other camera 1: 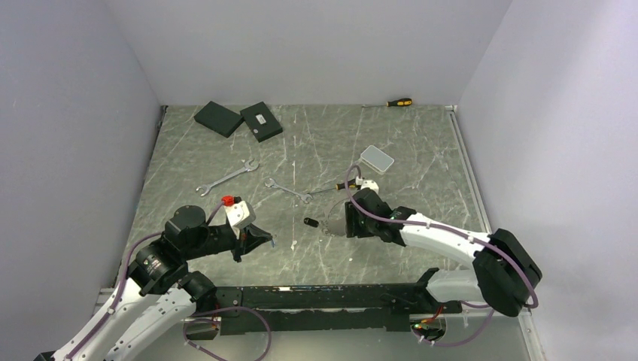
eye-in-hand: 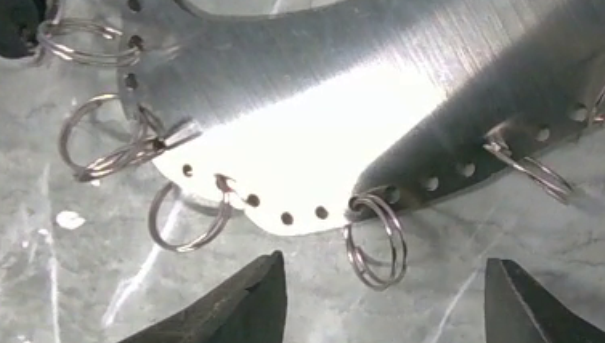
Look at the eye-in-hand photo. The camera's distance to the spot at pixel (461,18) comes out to 0.154 m.
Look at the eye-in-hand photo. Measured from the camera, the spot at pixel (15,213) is 0.214 m away.
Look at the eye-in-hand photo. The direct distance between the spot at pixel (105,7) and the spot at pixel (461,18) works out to 0.090 m.
